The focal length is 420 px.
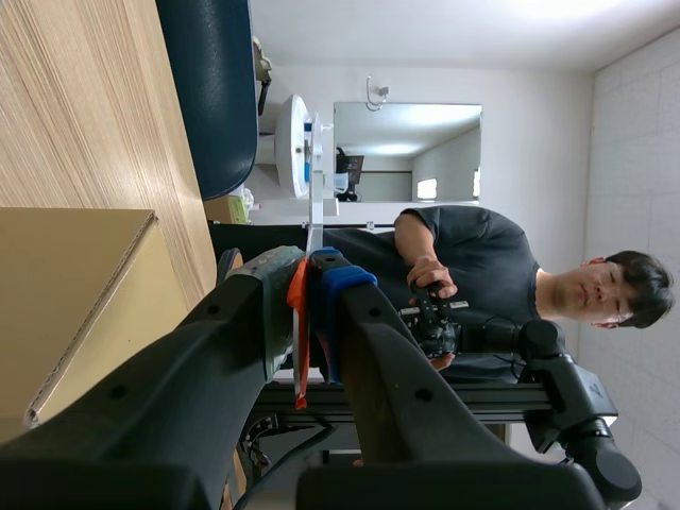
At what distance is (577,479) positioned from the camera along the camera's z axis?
1.64 inches

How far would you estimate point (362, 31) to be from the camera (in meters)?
2.073

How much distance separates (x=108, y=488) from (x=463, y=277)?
106.4cm

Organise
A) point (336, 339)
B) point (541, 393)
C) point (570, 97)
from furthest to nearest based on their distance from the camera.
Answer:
point (570, 97), point (541, 393), point (336, 339)

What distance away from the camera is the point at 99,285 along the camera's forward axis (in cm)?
14.7

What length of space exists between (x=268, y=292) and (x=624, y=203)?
8.620 ft

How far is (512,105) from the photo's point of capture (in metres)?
2.484

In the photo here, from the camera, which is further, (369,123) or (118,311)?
(369,123)

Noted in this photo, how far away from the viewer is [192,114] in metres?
0.513

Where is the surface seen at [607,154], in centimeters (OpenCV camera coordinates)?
(149.0, -55.7, 235.1)

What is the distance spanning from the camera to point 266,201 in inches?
97.89

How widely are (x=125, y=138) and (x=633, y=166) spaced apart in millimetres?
2500

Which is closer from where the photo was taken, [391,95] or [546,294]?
[546,294]

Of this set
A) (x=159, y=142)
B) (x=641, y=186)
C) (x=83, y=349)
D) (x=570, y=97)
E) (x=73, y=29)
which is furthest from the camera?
(x=570, y=97)

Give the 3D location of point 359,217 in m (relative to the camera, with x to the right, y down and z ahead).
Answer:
(0.083, -0.222, 2.668)

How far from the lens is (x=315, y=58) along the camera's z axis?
242.8cm

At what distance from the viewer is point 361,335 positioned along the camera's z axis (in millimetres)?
81

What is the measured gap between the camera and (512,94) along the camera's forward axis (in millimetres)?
2475

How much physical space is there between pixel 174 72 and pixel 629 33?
2329 mm

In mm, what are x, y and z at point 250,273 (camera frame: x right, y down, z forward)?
(-24, 5, 102)

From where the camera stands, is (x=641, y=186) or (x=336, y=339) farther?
(x=641, y=186)

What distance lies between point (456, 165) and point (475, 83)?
53.6 cm

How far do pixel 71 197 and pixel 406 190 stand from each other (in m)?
2.889
